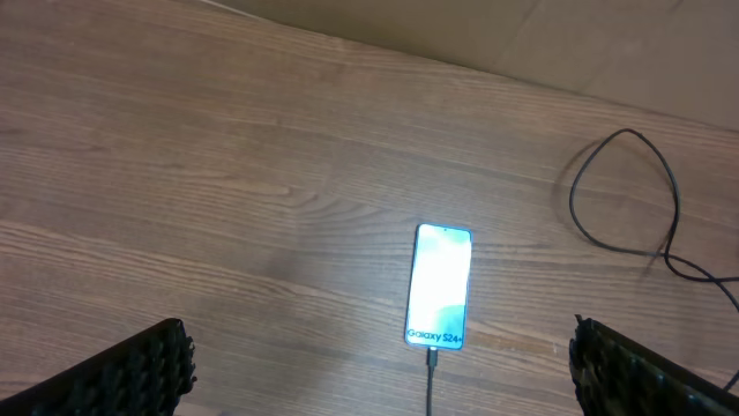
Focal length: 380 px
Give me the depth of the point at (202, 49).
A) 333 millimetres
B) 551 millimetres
B
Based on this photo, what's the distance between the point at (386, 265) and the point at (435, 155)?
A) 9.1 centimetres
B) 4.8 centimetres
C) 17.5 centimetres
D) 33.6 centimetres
C
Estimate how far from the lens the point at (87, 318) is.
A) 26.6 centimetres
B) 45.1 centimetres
B
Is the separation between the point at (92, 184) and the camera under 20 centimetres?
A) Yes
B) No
B
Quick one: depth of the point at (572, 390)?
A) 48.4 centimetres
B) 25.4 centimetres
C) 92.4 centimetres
A
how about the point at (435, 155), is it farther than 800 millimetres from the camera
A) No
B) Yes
A
